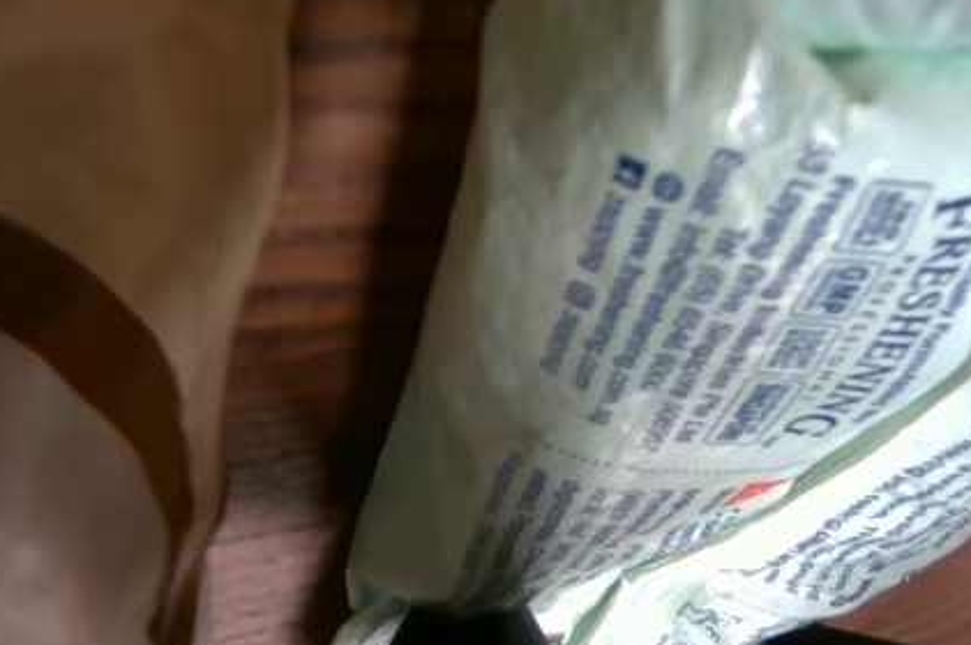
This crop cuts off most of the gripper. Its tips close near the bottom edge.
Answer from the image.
Align with the packet at column 817, row 279: left or right? -> right
Is the bag at column 8, row 127 found on the right side of the jaws from the camera's view? -> nope
Relative to the claw's center line in the wrist camera, how far up or down is the packet at column 817, row 279? (Unit: centimetres) Just the number. Use signs: + is up. -> 5.3
For alignment with the bag at column 8, row 127, how much vertical motion in the tool frame does the gripper need? (Unit: centimetres) Just the number. Count up as positive. -> 6.6
Let me know the depth of the bag at column 8, row 127. (Unit: centimetres) Just the number. -> 4.1
